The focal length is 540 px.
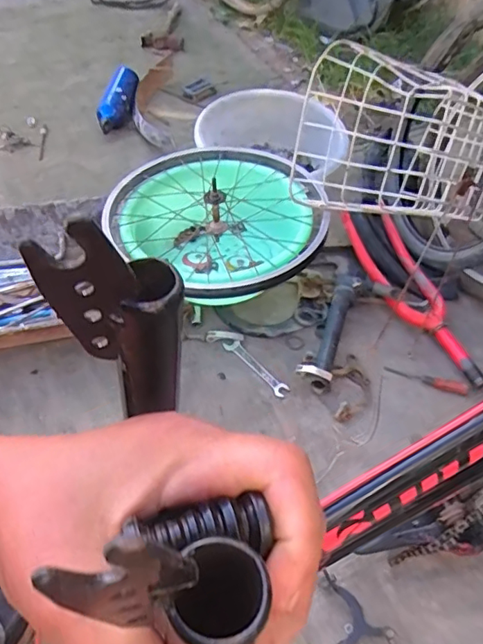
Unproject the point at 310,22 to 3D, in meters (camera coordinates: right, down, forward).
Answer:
(0.187, -0.820, 1.516)

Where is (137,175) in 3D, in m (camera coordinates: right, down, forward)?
(-0.206, -0.288, 1.068)

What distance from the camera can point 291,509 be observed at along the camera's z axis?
0.531 ft

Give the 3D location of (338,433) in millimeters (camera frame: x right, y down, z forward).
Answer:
(160, 185, 885)

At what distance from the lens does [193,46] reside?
5.035ft

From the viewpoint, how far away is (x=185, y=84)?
4.651 ft

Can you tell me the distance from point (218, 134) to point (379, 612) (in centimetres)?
100.7

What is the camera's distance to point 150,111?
1389mm

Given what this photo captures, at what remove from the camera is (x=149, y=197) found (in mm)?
1036

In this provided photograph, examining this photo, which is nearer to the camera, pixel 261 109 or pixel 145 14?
pixel 261 109

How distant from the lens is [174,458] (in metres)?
0.172

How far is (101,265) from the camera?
175 mm

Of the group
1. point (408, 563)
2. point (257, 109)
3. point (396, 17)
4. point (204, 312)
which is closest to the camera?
point (408, 563)

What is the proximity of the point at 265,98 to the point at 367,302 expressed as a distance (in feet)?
1.736

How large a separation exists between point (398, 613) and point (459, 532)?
0.454ft

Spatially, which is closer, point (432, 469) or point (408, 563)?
point (432, 469)

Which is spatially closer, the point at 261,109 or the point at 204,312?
the point at 204,312

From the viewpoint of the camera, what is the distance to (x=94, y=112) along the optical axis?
1.355m

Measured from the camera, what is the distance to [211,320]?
100.7cm

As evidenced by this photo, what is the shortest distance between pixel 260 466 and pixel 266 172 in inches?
37.36

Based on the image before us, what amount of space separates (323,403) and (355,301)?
8.98 inches

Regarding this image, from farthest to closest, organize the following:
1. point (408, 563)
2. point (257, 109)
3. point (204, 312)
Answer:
point (257, 109)
point (204, 312)
point (408, 563)

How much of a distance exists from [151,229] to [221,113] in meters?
0.401
